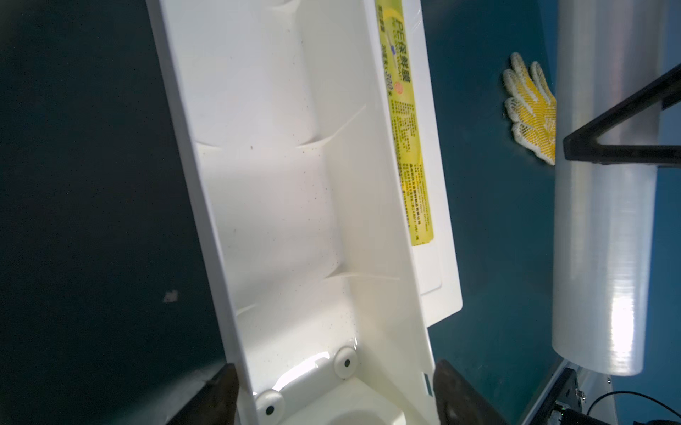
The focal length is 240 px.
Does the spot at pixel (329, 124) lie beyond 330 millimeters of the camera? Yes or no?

no

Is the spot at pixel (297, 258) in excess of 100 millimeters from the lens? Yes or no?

yes

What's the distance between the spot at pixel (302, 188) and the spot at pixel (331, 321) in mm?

roughly 86 millimeters

